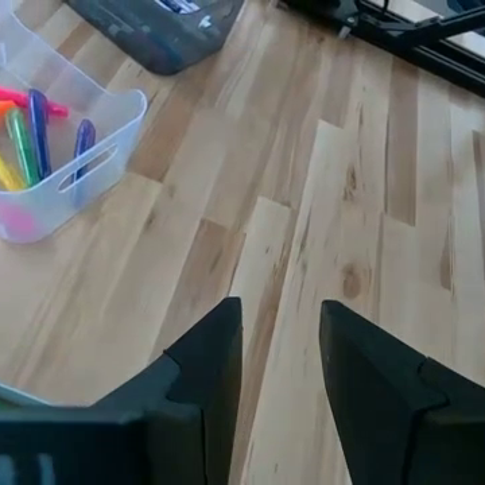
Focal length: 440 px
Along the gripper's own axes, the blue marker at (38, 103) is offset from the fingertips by 19.5 centimetres left, 4.4 centimetres up and 30.1 centimetres forward.
